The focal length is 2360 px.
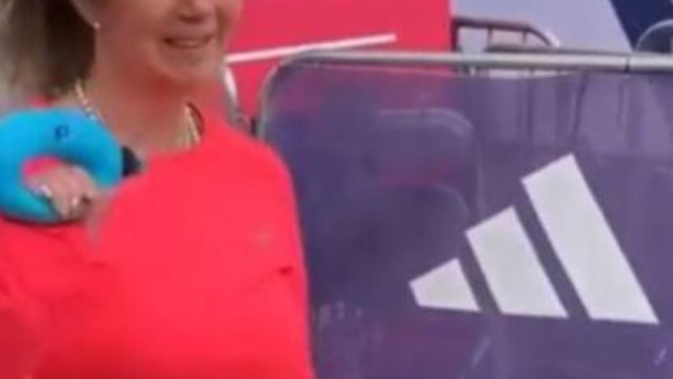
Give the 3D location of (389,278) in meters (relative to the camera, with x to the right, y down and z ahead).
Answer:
(0.14, 0.23, 6.17)

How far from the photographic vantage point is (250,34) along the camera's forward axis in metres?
6.88

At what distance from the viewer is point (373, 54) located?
6.19m

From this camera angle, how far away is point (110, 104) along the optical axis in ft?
9.02

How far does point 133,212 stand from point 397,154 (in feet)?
11.6

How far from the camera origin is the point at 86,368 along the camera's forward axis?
2.58 m

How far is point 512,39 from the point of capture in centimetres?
872

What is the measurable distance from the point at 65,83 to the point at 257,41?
13.5 ft

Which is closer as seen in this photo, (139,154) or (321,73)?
(139,154)

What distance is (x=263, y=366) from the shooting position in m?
2.72

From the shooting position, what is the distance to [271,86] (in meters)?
6.27

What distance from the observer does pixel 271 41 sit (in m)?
6.94

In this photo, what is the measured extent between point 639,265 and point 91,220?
144 inches

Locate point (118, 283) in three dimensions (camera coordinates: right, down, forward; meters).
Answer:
(-0.24, 0.10, 2.56)

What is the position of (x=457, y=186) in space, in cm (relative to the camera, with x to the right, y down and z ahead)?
(31, -1, 608)

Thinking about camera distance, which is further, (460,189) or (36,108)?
(460,189)

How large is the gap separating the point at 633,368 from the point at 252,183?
3338 mm

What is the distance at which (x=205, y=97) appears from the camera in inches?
113

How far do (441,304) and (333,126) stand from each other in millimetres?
549

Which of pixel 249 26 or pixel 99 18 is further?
pixel 249 26

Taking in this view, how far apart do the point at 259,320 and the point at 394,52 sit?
12.4ft
